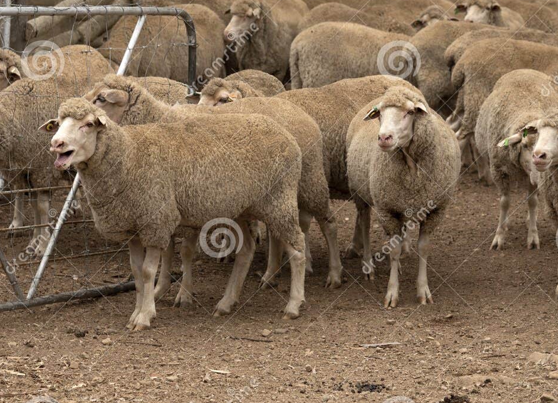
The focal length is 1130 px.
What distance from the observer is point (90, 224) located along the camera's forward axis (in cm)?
905

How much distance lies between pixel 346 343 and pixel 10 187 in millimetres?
3415

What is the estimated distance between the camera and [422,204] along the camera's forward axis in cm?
728

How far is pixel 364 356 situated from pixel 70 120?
2.09 metres

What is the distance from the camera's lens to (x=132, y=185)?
6625 millimetres

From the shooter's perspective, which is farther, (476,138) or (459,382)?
(476,138)

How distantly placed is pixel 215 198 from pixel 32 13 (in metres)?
1.59

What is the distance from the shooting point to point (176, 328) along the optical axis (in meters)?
6.85

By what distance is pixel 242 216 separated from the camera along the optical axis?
23.8ft

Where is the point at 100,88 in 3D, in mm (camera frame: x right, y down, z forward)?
(-1138, -726, 7237)

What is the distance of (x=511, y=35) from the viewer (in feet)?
34.3

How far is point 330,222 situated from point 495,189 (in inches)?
111

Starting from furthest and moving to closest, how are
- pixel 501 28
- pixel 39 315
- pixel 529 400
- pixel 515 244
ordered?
pixel 501 28 → pixel 515 244 → pixel 39 315 → pixel 529 400

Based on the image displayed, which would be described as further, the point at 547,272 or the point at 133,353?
the point at 547,272

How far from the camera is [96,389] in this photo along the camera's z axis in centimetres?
579

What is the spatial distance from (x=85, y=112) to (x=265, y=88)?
9.90ft

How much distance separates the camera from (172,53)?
34.0 ft

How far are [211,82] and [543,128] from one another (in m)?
2.32

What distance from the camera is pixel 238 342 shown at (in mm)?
6560

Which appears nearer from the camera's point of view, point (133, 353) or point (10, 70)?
point (133, 353)

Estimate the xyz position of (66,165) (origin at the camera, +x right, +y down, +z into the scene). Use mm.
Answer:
(-1177, -203, 6294)

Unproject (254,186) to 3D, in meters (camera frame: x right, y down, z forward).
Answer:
(-0.15, -0.09, 6.88)

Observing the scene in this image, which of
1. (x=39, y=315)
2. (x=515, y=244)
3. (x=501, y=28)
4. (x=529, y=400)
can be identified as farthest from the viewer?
(x=501, y=28)
